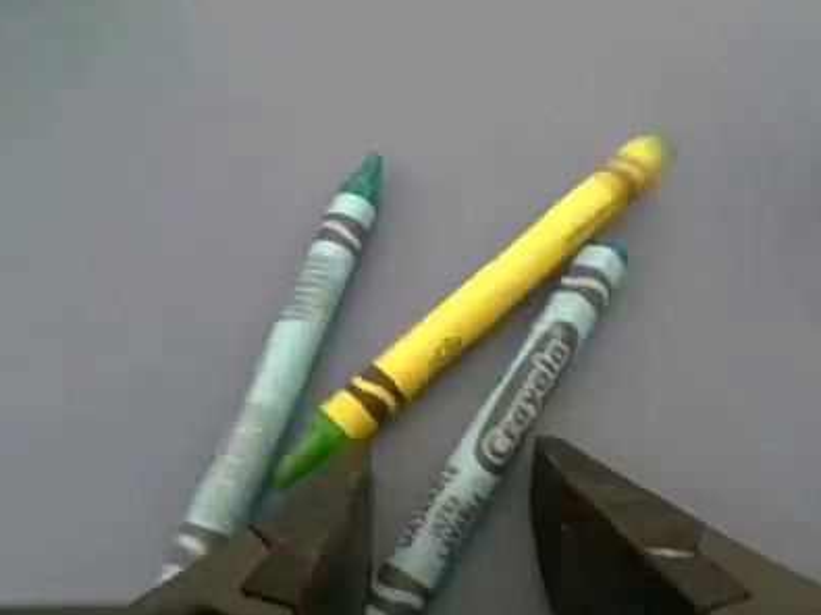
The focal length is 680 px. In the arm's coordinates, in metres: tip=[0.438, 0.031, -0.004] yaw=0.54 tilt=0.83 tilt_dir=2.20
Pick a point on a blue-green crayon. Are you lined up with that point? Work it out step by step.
Blue-green crayon: at (489, 431)
Spot straight below the gripper: (459, 475)
Error right in the picture ~ 0.006 m
Error up in the picture ~ 0.006 m
Picture right, in the arm's axes = (cos(yaw), sin(yaw)) = (cos(0.54), sin(0.54)) = (0.858, 0.514)
Picture up, in the arm's axes = (-sin(yaw), cos(yaw)) = (-0.514, 0.858)
Move = error right * picture right + error up * picture up = 0.006 * (0.858, 0.514) + 0.006 * (-0.514, 0.858) = (0.002, 0.008) m
Target = tip + move = (0.438, 0.031) + (0.002, 0.008) = (0.440, 0.039) m
Distance to move = sqrt(0.002**2 + 0.008**2) = 0.008 m
Lined up (within 0.02 m)? 0.008 < 0.02, so yes
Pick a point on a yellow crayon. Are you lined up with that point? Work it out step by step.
Yellow crayon: at (472, 302)
Spot straight below the gripper: (459, 475)
Error right in the picture ~ 0.004 m
Error up in the picture ~ 0.028 m
Picture right, in the arm's axes = (cos(yaw), sin(yaw)) = (cos(0.54), sin(0.54)) = (0.858, 0.514)
Picture up, in the arm's axes = (-sin(yaw), cos(yaw)) = (-0.514, 0.858)
Move = error right * picture right + error up * picture up = 0.004 * (0.858, 0.514) + 0.028 * (-0.514, 0.858) = (-0.011, 0.026) m
Target = tip + move = (0.438, 0.031) + (-0.011, 0.026) = (0.427, 0.057) m
Distance to move = sqrt((-0.011)**2 + 0.026**2) = 0.028 m
Lined up (within 0.02 m)? 0.028 >= 0.02, so no
